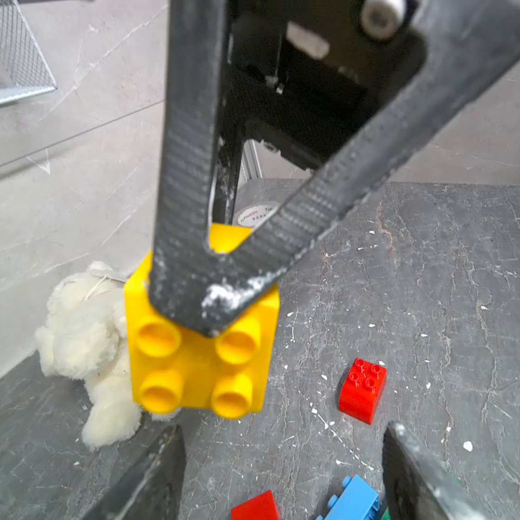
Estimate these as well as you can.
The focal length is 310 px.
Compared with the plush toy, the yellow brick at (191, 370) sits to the right in the photo.
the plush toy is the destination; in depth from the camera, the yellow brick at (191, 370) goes farther
